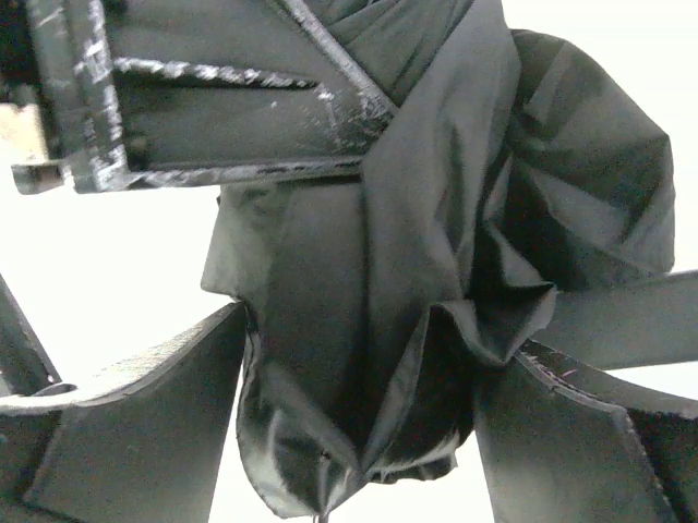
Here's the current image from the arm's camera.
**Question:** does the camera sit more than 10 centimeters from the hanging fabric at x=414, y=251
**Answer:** yep

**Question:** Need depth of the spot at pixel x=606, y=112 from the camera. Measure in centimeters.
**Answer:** 12.9 centimeters

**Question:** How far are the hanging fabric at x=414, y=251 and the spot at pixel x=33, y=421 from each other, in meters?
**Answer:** 0.092 meters

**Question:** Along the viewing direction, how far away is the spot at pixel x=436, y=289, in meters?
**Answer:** 0.120 meters

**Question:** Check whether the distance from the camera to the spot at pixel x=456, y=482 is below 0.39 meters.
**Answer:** yep

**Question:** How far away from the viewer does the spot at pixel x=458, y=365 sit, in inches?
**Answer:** 5.0 inches

